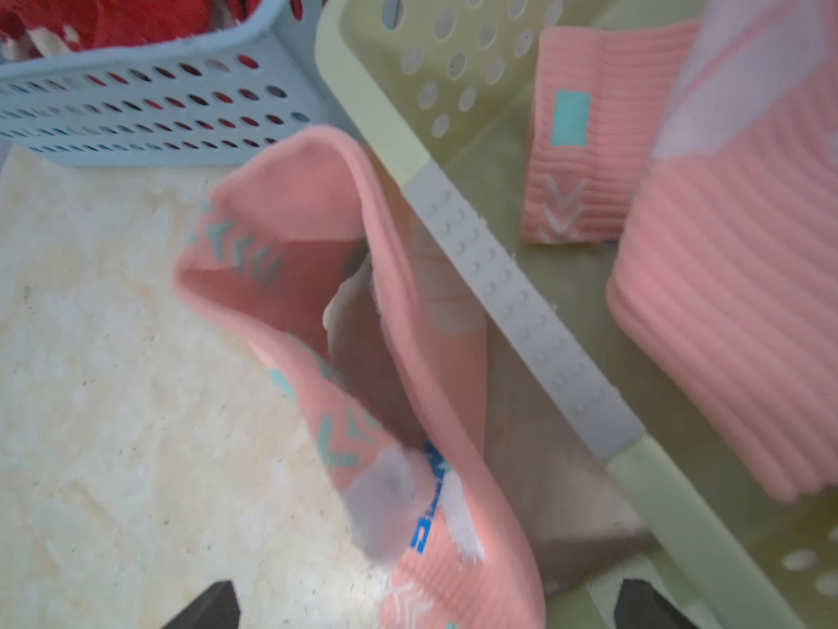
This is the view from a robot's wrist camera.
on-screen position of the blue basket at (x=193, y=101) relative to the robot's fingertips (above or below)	above
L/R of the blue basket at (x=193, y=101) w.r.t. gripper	left
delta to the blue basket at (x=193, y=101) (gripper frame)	left by 11 cm, then up by 11 cm, then forward by 14 cm
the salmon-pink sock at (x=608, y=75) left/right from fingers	right by 6 cm
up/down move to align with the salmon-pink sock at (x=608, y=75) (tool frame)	up by 11 cm
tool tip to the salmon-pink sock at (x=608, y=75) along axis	10 cm
